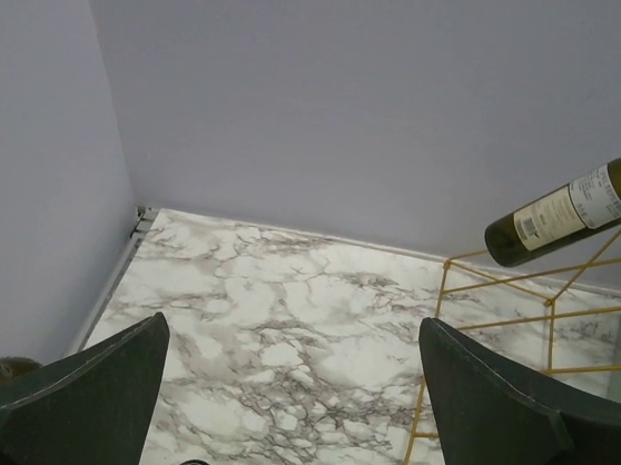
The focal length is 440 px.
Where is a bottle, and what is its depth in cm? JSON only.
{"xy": [570, 208], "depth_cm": 52.4}
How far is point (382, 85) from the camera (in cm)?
59.2
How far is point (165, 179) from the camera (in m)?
0.75
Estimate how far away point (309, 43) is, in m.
0.56
